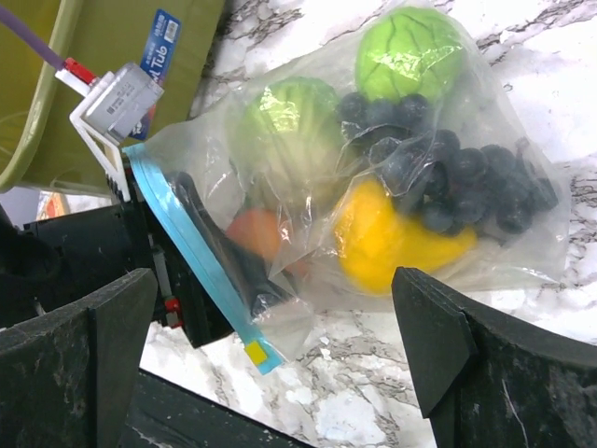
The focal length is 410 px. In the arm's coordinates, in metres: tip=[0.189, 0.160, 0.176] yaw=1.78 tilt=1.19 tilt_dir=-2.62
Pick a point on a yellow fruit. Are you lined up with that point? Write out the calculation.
Yellow fruit: at (384, 242)
Where the gripper would land if lowered vertically: (431, 291)
Gap right in the picture ≈ -0.001 m
Gap up in the picture ≈ 0.026 m
Picture right, in the arm's axes = (cos(yaw), sin(yaw)) = (cos(1.78), sin(1.78)) = (-0.208, 0.978)
Picture up, in the arm's axes = (-sin(yaw), cos(yaw)) = (-0.978, -0.208)
Move = gap right · picture right + gap up · picture up = -0.001 · (-0.208, 0.978) + 0.026 · (-0.978, -0.208) = (-0.025, -0.006) m
New position = tip + move = (0.189, 0.160) + (-0.025, -0.006) = (0.164, 0.154) m
Distance to move = √((-0.025)² + (-0.006)²) = 0.026 m
Lined up (within 0.02 m)? 0.026 ≥ 0.02, so no
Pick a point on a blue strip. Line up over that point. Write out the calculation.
Blue strip: at (167, 209)
Where the gripper would land if lowered vertically: (431, 291)
Gap right in the picture ≈ -0.072 m
Gap up in the picture ≈ 0.038 m
Picture right, in the arm's axes = (cos(yaw), sin(yaw)) = (cos(1.78), sin(1.78)) = (-0.208, 0.978)
Picture up, in the arm's axes = (-sin(yaw), cos(yaw)) = (-0.978, -0.208)
Move = gap right · picture right + gap up · picture up = -0.072 · (-0.208, 0.978) + 0.038 · (-0.978, -0.208) = (-0.022, -0.078) m
New position = tip + move = (0.189, 0.160) + (-0.022, -0.078) = (0.167, 0.082) m
Distance to move = √((-0.022)² + (-0.078)²) = 0.081 m
Lined up before the move (within 0.02 m)? 0.081 ≥ 0.02, so no
